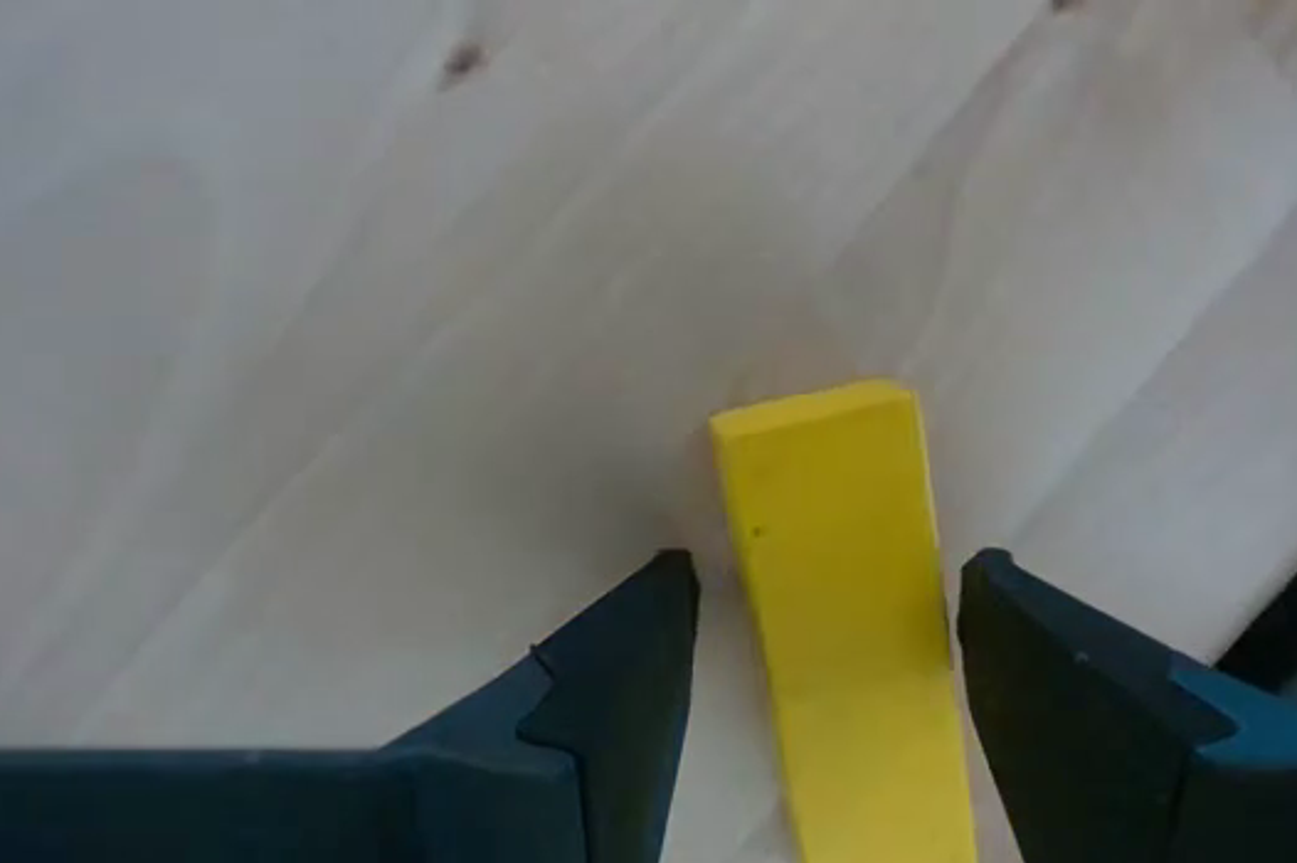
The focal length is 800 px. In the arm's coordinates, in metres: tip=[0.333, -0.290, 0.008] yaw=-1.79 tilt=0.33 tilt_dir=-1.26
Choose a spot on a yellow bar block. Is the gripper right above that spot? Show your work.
Yellow bar block: at (817, 452)
Spot straight below the gripper: (812, 591)
Error right in the image: about -0.004 m
Error up in the image: about 0.021 m
Image right, in the arm's axes = (cos(yaw), sin(yaw)) = (cos(-1.79), sin(-1.79)) = (-0.217, -0.976)
Image up, in the arm's axes = (-sin(yaw), cos(yaw)) = (0.976, -0.217)
Move = error right * image right + error up * image up = -0.004 * (-0.217, -0.976) + 0.021 * (0.976, -0.217) = (0.021, -0.001) m
Goal = tip + move = (0.333, -0.290) + (0.021, -0.001) = (0.354, -0.291) m
Length of the move = sqrt(0.021^2 + (-0.001)^2) = 0.021 m
Lined up (within 0.02 m)? 0.021 >= 0.02, so no
